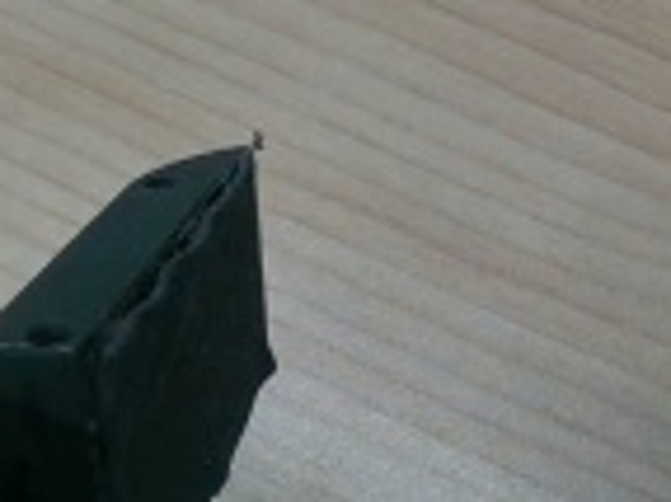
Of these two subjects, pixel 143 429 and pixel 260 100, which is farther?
pixel 260 100

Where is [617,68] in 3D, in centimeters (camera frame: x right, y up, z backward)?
(4.8, 3.1, -16.7)

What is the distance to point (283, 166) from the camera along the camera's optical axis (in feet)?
0.536

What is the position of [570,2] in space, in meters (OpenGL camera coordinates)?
(0.041, 0.044, -0.174)

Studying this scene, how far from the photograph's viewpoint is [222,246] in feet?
0.293

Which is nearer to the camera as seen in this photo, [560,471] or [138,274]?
[138,274]

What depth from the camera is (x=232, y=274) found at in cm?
9.2

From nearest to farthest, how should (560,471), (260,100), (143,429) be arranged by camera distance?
(143,429), (560,471), (260,100)

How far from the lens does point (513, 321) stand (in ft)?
0.487

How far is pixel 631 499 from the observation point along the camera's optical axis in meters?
0.136

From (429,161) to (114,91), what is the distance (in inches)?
2.06

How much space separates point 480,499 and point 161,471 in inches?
2.69

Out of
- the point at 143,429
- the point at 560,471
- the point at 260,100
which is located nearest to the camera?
the point at 143,429

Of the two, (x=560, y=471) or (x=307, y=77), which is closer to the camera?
(x=560, y=471)

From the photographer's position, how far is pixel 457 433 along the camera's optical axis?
0.465 ft

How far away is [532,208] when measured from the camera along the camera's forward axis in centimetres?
15.6

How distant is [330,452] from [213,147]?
0.173 feet

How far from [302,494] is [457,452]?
21mm

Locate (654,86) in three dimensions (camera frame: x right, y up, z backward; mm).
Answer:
(54, 27, -165)

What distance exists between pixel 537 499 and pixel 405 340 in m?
0.029

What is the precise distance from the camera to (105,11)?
180 mm

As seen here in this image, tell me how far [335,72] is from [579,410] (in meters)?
0.069

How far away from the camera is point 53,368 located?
69 mm
